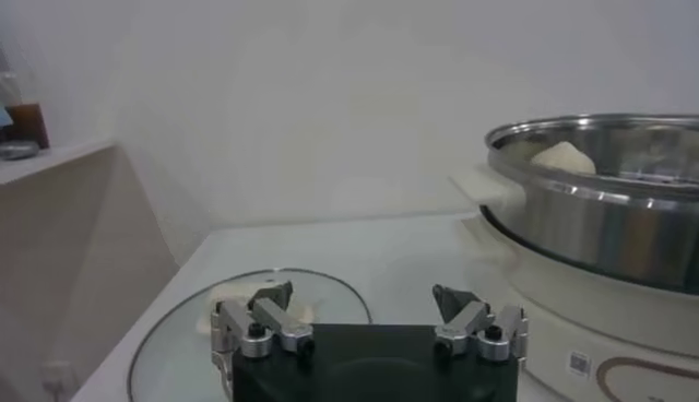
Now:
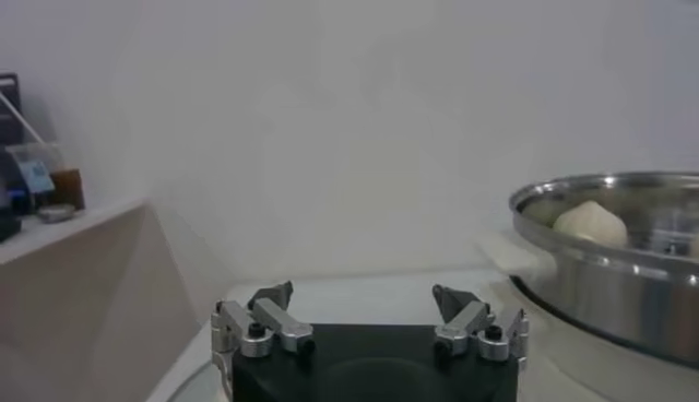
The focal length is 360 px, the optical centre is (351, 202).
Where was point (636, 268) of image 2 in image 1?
[600, 194]
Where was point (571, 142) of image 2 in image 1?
[552, 88]
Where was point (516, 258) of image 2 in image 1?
[487, 189]
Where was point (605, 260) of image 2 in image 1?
[572, 189]
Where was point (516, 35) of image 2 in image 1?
out of view
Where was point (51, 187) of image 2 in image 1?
[10, 122]
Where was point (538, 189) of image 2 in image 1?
[515, 129]
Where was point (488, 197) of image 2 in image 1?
[467, 142]
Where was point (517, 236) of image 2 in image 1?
[490, 170]
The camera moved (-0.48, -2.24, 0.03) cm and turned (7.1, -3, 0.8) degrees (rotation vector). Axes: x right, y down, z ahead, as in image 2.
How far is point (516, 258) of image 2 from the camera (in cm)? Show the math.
In image 1: (487, 189)
Lens distortion: small
With the camera's turn undone = (487, 189) rotated by (-7.1, 3, -0.8) degrees = (510, 232)
Disparity in y = 232 - 258 = -26 px
Pixels from centre = 232 - 202 = 30 px
Depth = (focal length × move down - pixels from centre × move ahead) / disparity = (360 × (-2.24) - 30 × 0.03) / (-26) = (-806.4 - 0.9) / (-26) = -807.3 / (-26) = 31.0 cm
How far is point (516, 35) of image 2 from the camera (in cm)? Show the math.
In image 1: out of view, so can't triangulate
Depth by eye ≈ 60.9 cm
